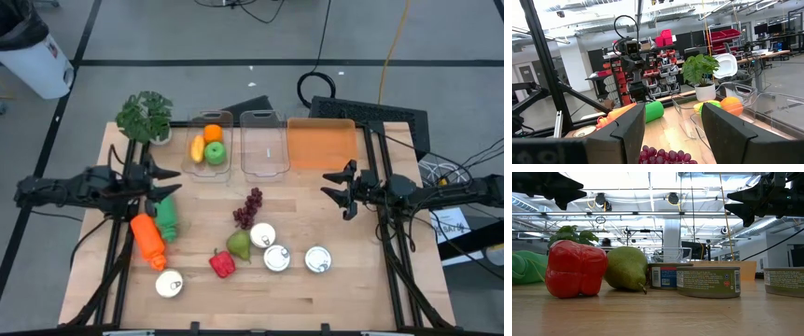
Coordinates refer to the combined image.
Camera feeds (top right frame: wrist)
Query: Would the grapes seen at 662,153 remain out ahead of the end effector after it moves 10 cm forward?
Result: Yes
